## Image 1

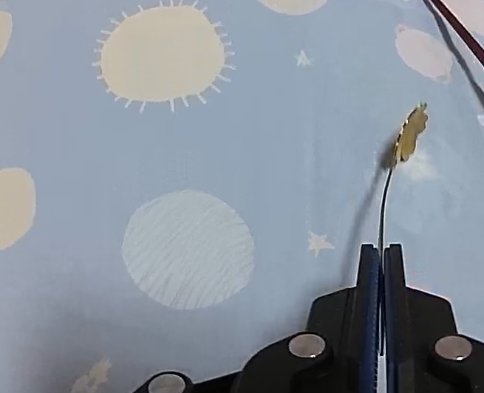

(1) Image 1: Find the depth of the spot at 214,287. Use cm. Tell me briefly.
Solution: Roughly 16.1 centimeters from the viewpoint.
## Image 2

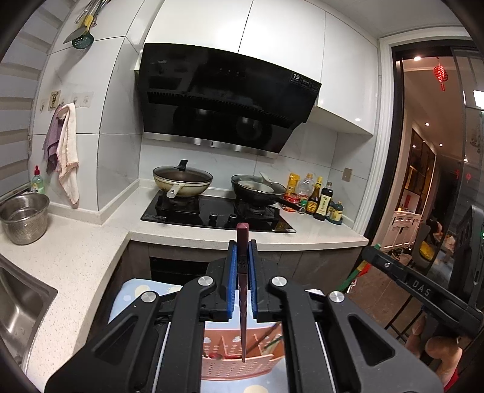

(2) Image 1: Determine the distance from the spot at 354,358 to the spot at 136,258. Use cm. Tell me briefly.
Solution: roughly 10.2 centimeters
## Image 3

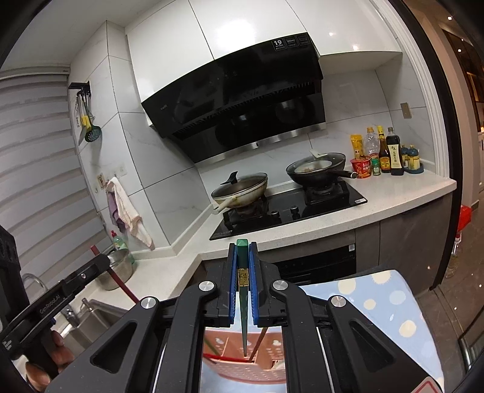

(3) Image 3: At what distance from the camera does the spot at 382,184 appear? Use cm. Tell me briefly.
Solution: Somewhere near 76.6 centimeters.
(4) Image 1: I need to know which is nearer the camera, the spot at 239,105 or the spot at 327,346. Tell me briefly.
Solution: The spot at 327,346 is closer to the camera.
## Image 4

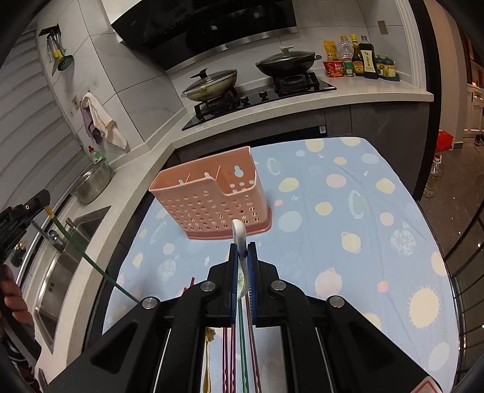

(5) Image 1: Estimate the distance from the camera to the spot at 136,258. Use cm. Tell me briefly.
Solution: It's about 16.3 centimeters away.
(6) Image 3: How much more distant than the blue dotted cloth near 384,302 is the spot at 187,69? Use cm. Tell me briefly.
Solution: About 38.7 centimeters.
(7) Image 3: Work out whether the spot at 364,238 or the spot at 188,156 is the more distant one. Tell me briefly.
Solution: The spot at 188,156, I'd say.
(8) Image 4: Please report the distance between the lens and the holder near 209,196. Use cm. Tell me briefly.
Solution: Estimated at 28.6 centimeters.
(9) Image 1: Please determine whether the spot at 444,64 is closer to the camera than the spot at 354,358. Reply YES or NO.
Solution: NO.
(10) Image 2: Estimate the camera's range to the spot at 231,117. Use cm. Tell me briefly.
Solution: Approximately 98.0 centimeters.
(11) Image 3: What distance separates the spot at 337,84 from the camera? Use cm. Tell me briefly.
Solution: 91.1 centimeters, roughly.
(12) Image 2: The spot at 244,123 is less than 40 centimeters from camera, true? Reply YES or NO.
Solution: NO.
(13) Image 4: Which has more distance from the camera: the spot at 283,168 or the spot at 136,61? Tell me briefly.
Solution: The spot at 136,61 is the more distant one.
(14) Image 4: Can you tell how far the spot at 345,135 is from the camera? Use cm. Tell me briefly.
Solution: I'd say 68.8 centimeters.
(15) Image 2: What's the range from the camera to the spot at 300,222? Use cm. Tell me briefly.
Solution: I'd say 108.4 centimeters.
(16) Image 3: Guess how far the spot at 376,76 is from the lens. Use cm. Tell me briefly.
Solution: Roughly 80.2 centimeters.
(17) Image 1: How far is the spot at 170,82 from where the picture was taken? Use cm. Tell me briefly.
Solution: 20.0 centimeters, roughly.
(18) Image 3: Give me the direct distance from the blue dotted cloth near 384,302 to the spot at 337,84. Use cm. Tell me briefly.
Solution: roughly 119.8 centimeters
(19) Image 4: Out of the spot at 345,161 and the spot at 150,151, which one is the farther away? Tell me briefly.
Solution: The more distant is the spot at 150,151.
